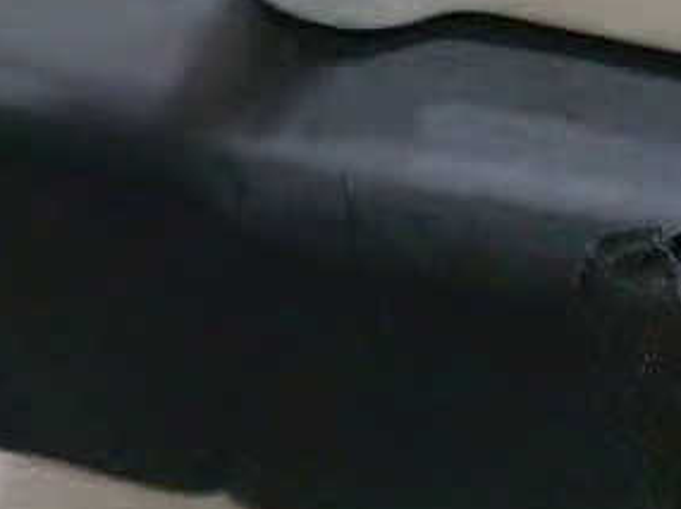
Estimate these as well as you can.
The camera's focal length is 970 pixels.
Prompt: Estimate the camera's range to pixel column 8, row 103. I need it in centimetres. A rough figure will do. Tell me briefly.
Response: Looks like 18 centimeters.

Prompt: Depth reading at pixel column 259, row 149 in centimetres? A rough figure will do. Tell me briefly.
Response: The depth is 19 centimeters.

Prompt: Is the camera more than 9 centimeters away from pixel column 330, row 149? Yes or no?
Response: yes

Prompt: please estimate depth for pixel column 395, row 249
I need it in centimetres. A rough figure will do. Tell me briefly.
Response: Close to 19 centimeters.

Prompt: Hey, which is nearer the camera, pixel column 514, row 15 or pixel column 479, row 192? Tell me briefly.
Response: It looks like pixel column 479, row 192 is nearer.

